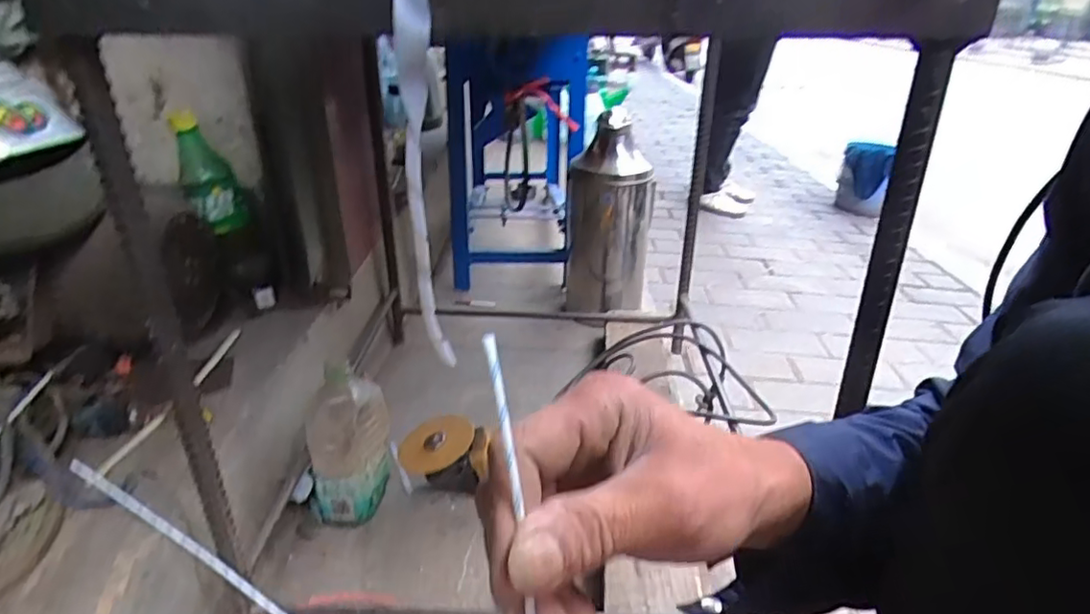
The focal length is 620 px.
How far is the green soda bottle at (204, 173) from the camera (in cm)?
78.4
